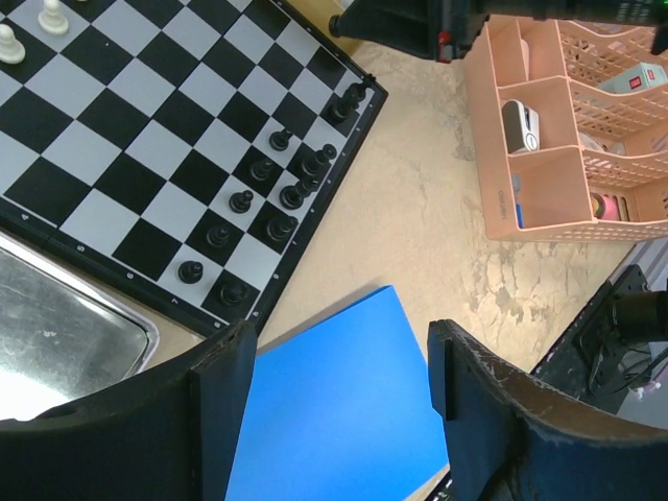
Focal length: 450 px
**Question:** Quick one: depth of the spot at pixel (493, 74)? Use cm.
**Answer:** The spot at pixel (493, 74) appears at a camera distance of 48 centimetres.

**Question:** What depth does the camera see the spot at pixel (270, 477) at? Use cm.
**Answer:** The spot at pixel (270, 477) lies at roughly 32 centimetres from the camera.

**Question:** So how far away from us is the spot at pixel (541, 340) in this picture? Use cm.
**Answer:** The distance between the camera and the spot at pixel (541, 340) comes out to 49 centimetres.

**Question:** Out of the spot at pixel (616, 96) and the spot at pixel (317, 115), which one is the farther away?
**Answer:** Of the two, the spot at pixel (616, 96) and the spot at pixel (317, 115), the farther is the spot at pixel (616, 96).

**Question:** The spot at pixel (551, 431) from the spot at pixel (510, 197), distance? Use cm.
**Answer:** Measured point to point, the spot at pixel (551, 431) and the spot at pixel (510, 197) are 43 centimetres apart.

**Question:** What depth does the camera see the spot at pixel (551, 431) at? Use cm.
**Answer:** From the viewpoint of this photo, the spot at pixel (551, 431) is 6 centimetres away.

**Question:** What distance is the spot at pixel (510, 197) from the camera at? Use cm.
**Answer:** Along the camera's viewing axis, the spot at pixel (510, 197) is 46 centimetres out.

